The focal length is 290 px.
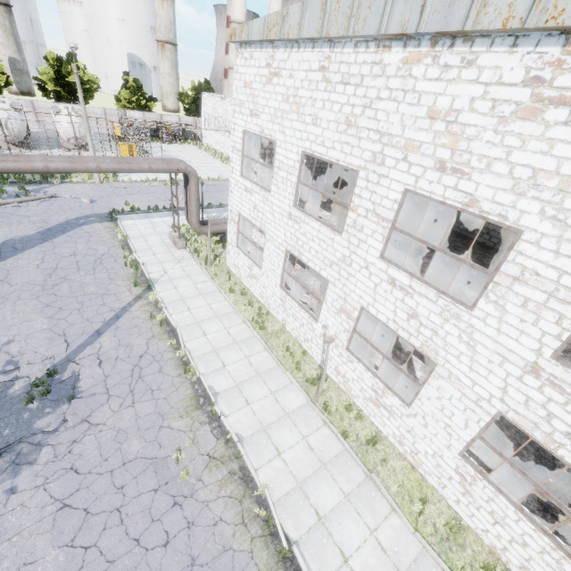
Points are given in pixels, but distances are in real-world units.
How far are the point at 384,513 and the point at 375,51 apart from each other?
12642 mm

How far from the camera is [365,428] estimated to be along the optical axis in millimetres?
10266

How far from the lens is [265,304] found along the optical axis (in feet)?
50.0

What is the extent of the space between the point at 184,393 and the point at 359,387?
6458mm

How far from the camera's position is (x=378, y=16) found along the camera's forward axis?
686 centimetres

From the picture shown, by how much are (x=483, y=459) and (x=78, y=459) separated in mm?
12626

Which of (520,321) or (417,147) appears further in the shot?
(417,147)

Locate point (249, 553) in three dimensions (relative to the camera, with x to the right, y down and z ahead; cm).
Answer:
(-89, 661, 704)

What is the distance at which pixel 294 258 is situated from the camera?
19.5 m

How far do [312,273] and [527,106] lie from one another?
13.4m

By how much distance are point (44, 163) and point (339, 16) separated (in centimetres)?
1362

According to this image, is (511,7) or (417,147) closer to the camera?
(511,7)

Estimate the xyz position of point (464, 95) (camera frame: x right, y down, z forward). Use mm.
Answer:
(3806, -4034, 6074)

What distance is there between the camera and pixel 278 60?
10359 millimetres

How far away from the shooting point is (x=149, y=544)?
6.91 m

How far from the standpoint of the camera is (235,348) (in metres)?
12.5

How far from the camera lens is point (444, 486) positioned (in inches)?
340

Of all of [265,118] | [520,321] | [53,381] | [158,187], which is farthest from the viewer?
[158,187]

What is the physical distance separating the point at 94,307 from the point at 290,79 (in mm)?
12729

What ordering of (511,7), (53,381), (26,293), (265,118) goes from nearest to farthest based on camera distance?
(511,7)
(53,381)
(265,118)
(26,293)

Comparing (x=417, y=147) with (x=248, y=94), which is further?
(x=248, y=94)

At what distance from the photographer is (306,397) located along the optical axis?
1087 centimetres

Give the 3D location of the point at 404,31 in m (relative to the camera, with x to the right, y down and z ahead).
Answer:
(2.70, -5.75, 6.46)
